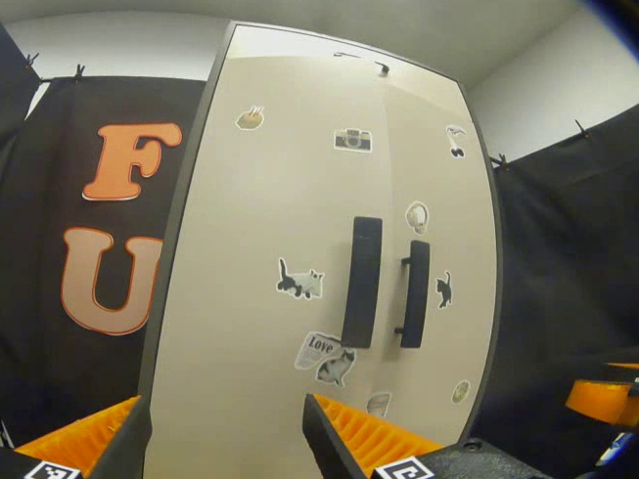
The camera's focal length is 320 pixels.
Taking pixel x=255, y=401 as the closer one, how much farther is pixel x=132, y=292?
That's about 386 millimeters.
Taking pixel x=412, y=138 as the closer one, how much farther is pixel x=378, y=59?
That's about 82 millimeters.
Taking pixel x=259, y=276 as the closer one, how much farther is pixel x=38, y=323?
That's about 205 millimeters.
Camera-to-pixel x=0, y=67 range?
Looks like 408 millimeters.
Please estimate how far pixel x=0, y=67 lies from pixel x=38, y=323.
Roughly 914 millimeters in a straight line.
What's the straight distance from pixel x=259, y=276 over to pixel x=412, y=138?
Approximately 354 millimeters.
